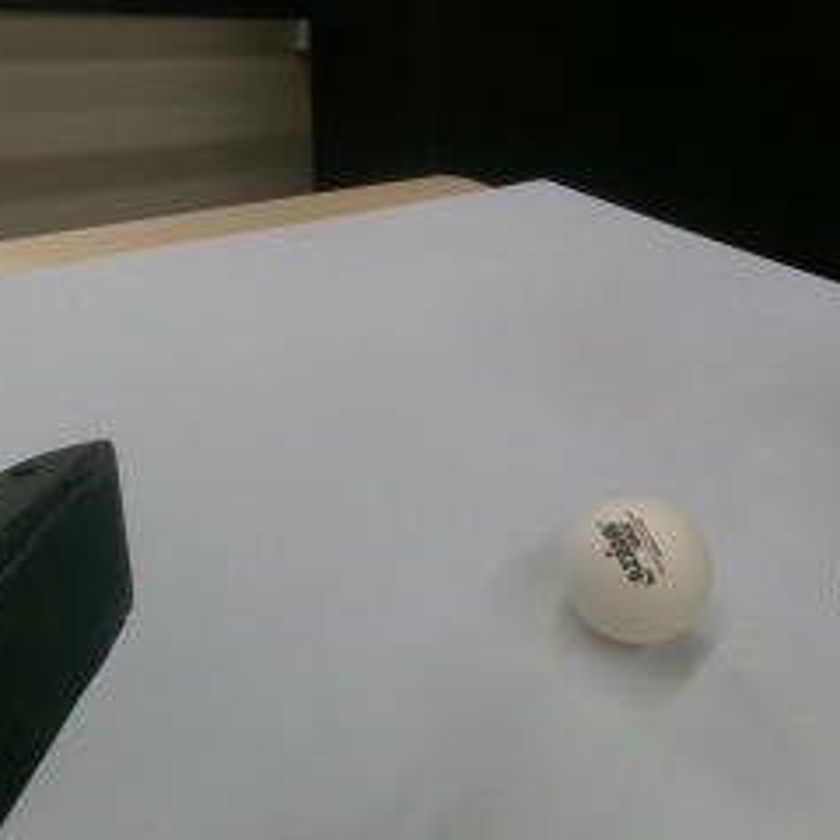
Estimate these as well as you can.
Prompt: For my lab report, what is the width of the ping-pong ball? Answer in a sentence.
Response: The estimated width of the ping-pong ball is 0.036 m.

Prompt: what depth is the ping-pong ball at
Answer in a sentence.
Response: Relative to the camera, the ping-pong ball sits at a depth of 0.190 m.

